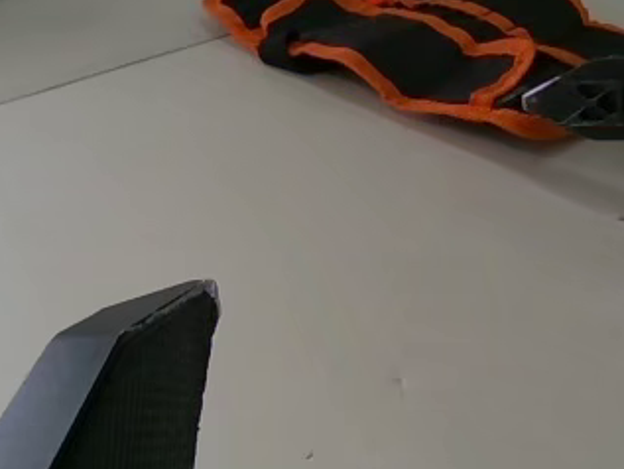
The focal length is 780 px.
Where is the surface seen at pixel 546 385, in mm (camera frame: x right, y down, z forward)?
(59, 38, 190)

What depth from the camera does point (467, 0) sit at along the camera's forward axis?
36.8 cm

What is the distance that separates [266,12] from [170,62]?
0.048 metres

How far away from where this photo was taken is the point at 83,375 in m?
0.071

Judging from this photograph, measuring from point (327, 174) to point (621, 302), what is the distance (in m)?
0.109

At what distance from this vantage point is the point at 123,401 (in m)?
0.073

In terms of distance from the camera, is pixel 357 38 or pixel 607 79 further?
pixel 357 38

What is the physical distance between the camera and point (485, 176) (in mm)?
275

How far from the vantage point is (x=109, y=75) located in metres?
0.332

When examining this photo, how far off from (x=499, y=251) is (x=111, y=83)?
0.178 m

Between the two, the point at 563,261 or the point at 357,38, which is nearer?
the point at 563,261

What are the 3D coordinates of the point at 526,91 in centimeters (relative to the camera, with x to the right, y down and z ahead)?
(8.0, -5.4, 28.3)

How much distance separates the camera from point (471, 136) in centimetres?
29.9

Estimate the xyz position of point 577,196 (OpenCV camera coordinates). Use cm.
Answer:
(9.3, -1.3, 26.3)

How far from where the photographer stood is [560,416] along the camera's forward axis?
181 millimetres

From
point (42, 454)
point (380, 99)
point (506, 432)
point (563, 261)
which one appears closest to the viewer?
point (42, 454)

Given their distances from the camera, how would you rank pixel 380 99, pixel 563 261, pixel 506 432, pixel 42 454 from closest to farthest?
pixel 42 454
pixel 506 432
pixel 563 261
pixel 380 99

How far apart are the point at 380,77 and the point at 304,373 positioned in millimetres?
154

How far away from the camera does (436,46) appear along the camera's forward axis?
1.074ft

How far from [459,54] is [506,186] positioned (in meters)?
0.084

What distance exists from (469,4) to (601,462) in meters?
0.252

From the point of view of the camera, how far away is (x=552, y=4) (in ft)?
1.201
